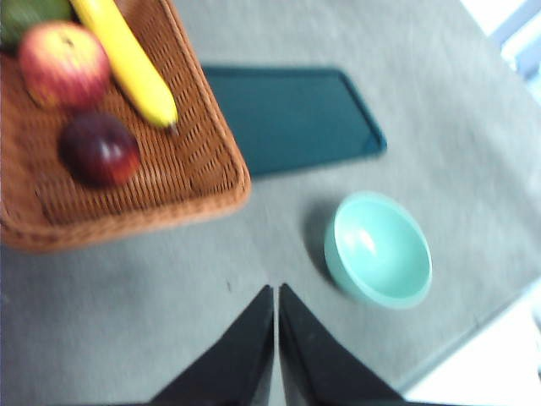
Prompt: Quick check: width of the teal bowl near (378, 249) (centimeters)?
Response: Approximately 12.2 cm

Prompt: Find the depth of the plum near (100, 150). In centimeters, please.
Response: Approximately 29.4 cm

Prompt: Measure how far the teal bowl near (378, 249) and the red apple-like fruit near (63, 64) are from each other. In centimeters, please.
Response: Approximately 37.1 cm

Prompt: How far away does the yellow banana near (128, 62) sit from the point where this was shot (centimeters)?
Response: Approximately 36.4 cm

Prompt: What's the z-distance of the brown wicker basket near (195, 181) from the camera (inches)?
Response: Approximately 14.9 in

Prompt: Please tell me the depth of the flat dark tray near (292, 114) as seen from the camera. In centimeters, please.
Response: Approximately 50.4 cm

